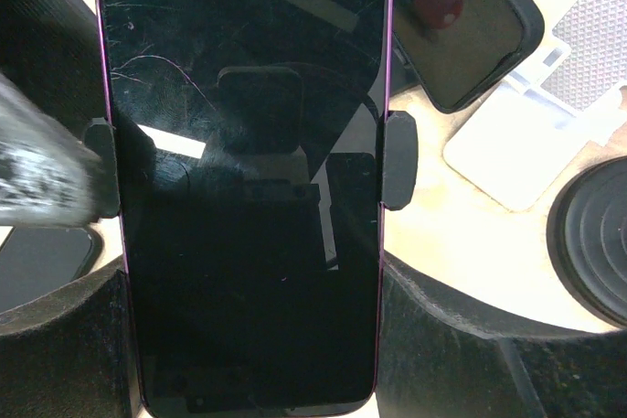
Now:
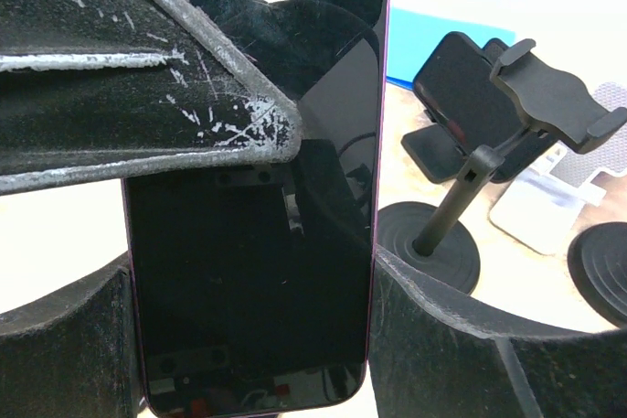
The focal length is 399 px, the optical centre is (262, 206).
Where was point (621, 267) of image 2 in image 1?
[624, 233]
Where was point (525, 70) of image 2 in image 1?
out of view
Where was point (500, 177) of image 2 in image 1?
[448, 105]
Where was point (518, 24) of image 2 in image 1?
out of view
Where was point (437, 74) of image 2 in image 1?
out of view
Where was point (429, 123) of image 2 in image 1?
hidden
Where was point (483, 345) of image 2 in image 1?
on the gripper
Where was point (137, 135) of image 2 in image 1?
out of view
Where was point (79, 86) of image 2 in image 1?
out of view
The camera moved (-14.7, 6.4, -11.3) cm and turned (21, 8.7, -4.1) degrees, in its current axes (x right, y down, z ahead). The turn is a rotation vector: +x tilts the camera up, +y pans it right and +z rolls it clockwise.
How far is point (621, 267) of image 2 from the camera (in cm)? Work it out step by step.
Match in image 1: (624, 233)
Lens distortion: too large to triangulate
Depth by eye ≈ 35.4 cm
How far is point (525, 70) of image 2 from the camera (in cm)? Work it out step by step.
Match in image 1: out of view, so can't triangulate
Depth by eye ≈ 25.1 cm
